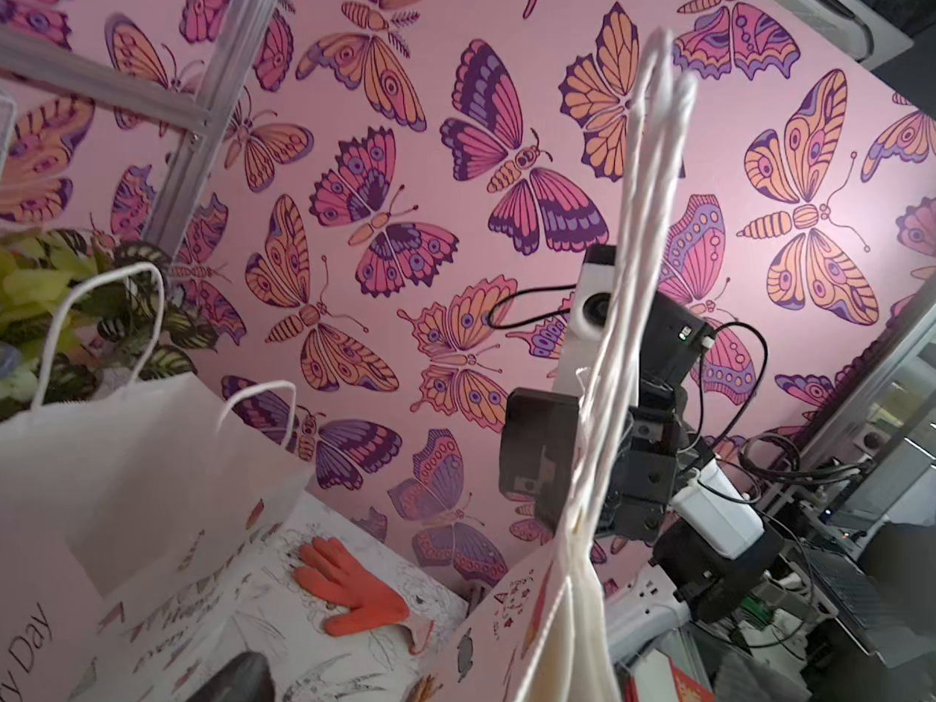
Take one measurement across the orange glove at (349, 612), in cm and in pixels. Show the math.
True size ≈ 9.6 cm
Opposite edges: (331, 634), (378, 580)
Apparent size = √((378 - 331)² + (634 - 580)²) = 72 px
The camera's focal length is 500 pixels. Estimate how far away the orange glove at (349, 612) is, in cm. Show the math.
Distance from the camera = focal length · true size / apparent size = 500 · 9.6 / 72 = 66.7 cm
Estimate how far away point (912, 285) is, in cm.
67.9
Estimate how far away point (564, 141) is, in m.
0.692
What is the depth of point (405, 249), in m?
0.752
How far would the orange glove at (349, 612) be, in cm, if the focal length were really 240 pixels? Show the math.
Distance from the camera = focal length · true size / apparent size = 240 · 9.6 / 72 = 32.0 cm
